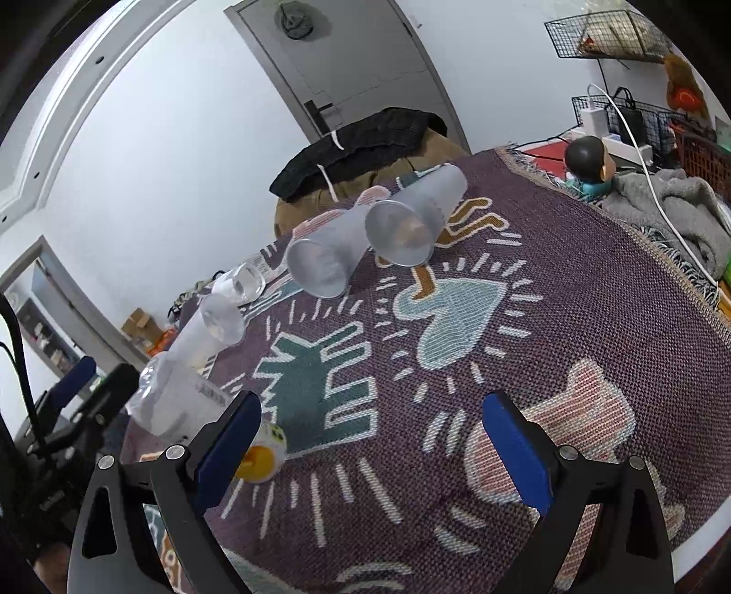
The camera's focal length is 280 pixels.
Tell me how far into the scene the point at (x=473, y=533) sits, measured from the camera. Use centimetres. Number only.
11.6
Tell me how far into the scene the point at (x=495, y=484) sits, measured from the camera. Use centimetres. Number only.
13.1
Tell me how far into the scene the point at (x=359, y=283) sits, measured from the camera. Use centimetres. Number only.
35.1
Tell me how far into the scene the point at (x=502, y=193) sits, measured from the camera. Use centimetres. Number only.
34.8
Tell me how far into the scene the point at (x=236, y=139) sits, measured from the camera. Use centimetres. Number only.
133.2
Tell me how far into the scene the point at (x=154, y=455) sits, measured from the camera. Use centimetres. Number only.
29.6
